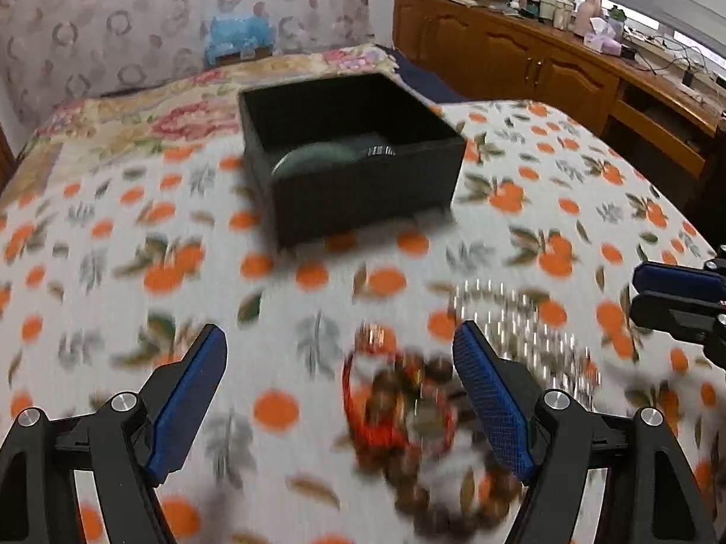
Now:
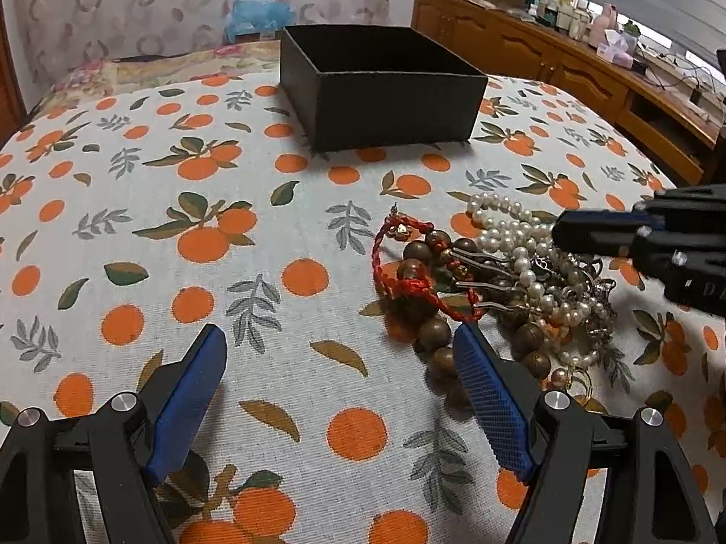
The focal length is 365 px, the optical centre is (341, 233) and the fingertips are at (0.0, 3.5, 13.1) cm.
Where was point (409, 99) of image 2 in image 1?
[377, 182]
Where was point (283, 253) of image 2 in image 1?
[253, 382]
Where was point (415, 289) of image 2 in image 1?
[381, 442]
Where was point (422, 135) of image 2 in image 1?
[397, 209]
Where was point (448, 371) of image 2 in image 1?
[414, 505]
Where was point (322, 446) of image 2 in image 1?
out of view
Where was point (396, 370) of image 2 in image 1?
[366, 500]
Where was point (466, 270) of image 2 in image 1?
[440, 394]
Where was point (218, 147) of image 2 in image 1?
[182, 248]
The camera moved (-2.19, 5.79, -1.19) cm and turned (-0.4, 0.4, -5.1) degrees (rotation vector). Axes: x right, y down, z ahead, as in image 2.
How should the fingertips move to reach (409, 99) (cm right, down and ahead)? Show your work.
Same point in image 1: (377, 182)
Lens distortion: too large to triangulate
Estimated depth ~ 22.6 cm
Right of the camera ~ 4.5 cm
Down from the camera ~ -8.9 cm
Offset = (right, down, depth) - fingertips = (4.5, -8.9, 22.6) - (0.0, 3.5, 13.1) = (4.5, -12.4, 9.5) cm
Between the fingers? no
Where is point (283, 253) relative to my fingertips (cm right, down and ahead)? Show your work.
Same point in image 1: (253, 382)
Lens distortion: too large to triangulate
Estimated depth ~ 17.4 cm
Right of the camera = (x - centre x) * depth / focal length = (283 - 341) * 17.4 / 365 = -2.8 cm
Down from the camera = (y - centre y) * depth / focal length = (253 - 233) * 17.4 / 365 = 1.0 cm
Offset = (right, down, depth) - fingertips = (-2.8, 1.0, 17.4) - (0.0, 3.5, 13.1) = (-2.8, -2.5, 4.3) cm
Between the fingers? no
